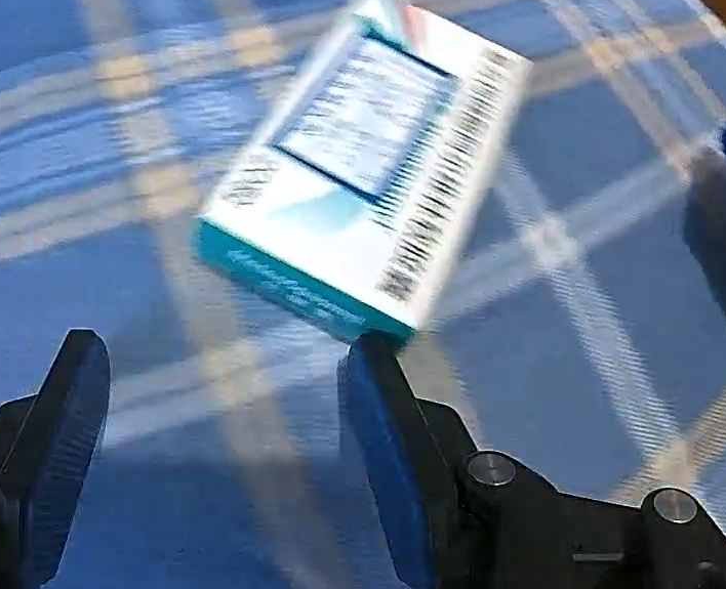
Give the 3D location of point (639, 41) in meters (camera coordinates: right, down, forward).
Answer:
(0.109, -0.088, 0.209)

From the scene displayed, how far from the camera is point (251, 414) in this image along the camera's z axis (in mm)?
127

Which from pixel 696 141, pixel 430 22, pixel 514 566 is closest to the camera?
pixel 514 566

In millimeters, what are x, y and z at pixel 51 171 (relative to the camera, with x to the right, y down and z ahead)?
(-75, -29, 138)

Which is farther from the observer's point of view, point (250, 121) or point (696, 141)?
point (696, 141)

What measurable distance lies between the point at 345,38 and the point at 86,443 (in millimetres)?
110

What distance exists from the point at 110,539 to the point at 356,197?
0.280 feet

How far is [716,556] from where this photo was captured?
0.230 ft

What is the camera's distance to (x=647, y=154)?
18.3 centimetres

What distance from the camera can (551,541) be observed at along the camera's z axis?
0.241 feet

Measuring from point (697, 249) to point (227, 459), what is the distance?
0.14 meters

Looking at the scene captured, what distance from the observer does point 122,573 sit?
0.11 m

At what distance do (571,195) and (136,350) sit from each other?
0.395 ft

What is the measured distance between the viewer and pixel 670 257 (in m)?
0.17

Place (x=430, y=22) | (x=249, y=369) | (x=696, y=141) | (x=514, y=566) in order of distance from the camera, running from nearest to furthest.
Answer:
(x=514, y=566) < (x=249, y=369) < (x=430, y=22) < (x=696, y=141)

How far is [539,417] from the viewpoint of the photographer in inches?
5.52

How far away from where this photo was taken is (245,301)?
0.448 feet

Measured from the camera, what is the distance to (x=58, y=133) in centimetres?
14.3

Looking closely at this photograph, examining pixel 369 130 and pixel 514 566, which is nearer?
pixel 514 566

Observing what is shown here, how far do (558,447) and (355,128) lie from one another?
0.09 m

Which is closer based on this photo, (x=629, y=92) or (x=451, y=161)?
(x=451, y=161)

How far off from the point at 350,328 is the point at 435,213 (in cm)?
3.0

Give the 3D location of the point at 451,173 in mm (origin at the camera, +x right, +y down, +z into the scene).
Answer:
(20, -26, 138)
